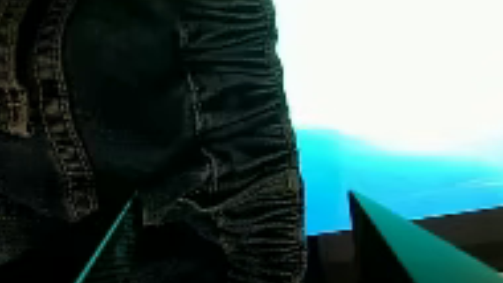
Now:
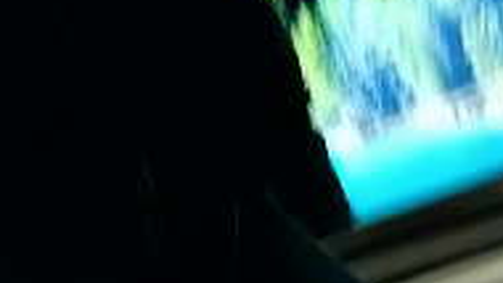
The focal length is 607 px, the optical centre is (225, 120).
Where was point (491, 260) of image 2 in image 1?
out of view
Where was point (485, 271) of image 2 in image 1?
out of view
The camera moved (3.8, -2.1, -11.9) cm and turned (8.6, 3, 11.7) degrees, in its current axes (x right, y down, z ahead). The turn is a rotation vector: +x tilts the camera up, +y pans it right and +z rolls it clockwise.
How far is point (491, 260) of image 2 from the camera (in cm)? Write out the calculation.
Same point in image 1: out of view, so can't triangulate
Depth ≈ 43.7 cm
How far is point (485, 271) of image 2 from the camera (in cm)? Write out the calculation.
Same point in image 1: out of view, so can't triangulate
Depth ≈ 43.9 cm
